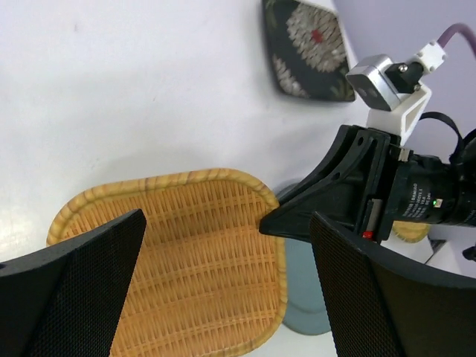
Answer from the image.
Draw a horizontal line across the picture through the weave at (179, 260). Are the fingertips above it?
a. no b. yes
b. yes
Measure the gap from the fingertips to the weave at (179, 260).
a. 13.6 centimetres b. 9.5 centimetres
a. 13.6 centimetres
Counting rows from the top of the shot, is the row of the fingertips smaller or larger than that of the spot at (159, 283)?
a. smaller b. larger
a. smaller
